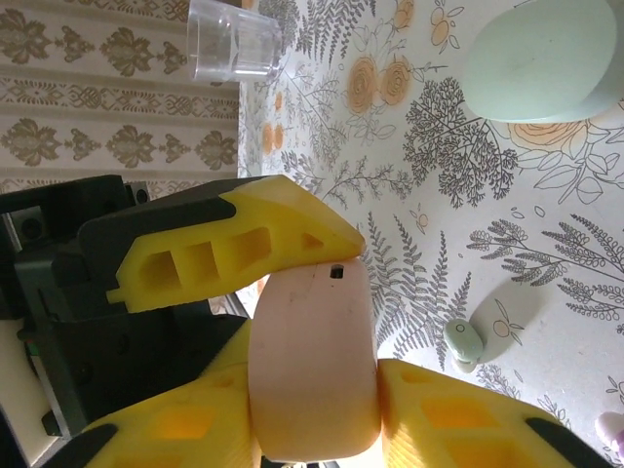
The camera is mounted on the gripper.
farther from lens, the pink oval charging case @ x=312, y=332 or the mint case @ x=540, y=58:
The mint case
